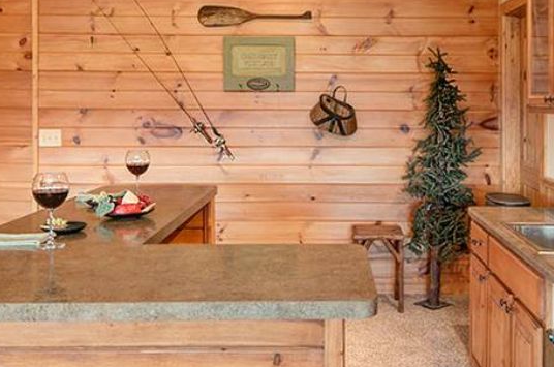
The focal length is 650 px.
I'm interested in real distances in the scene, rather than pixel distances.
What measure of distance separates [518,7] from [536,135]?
0.87 metres

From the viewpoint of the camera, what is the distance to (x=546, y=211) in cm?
316

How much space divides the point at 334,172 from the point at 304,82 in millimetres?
691

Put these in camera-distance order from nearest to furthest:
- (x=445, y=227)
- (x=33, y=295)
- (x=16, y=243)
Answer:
(x=33, y=295) → (x=16, y=243) → (x=445, y=227)

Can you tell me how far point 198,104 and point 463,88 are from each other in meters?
1.93

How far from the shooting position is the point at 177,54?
4688mm

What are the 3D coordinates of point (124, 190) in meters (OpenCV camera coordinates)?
(-0.75, 0.03, 3.28)

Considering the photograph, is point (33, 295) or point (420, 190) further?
point (420, 190)

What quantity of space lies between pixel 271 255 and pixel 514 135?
3.21 metres

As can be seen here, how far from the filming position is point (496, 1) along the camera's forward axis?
4512 millimetres

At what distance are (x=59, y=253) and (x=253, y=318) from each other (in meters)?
0.78

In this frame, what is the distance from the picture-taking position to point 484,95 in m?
4.58

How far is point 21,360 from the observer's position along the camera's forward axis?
1.64 m

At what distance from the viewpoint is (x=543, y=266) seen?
83.3 inches

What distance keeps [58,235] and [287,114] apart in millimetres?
2564

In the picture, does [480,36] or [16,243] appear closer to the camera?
[16,243]

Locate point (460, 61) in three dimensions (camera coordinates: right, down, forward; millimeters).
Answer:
(1334, -888, 4560)

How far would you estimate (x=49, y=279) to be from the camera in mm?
1699

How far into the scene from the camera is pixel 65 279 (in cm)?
169

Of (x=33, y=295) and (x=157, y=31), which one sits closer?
(x=33, y=295)

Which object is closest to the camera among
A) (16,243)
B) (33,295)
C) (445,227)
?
(33,295)

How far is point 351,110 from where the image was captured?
15.0 ft

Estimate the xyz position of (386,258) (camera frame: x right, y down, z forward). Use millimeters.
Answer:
(819, 553, 4819)
